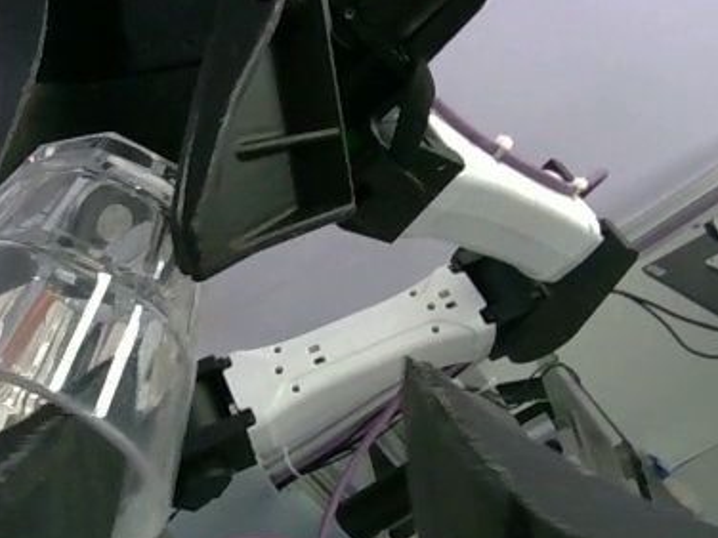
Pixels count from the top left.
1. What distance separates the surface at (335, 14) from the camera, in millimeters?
283
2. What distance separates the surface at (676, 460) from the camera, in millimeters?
3277
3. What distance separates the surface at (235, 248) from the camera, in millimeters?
175
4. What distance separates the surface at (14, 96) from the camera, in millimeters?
190
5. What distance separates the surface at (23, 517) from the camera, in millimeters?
88
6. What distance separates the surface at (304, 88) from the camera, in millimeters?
210
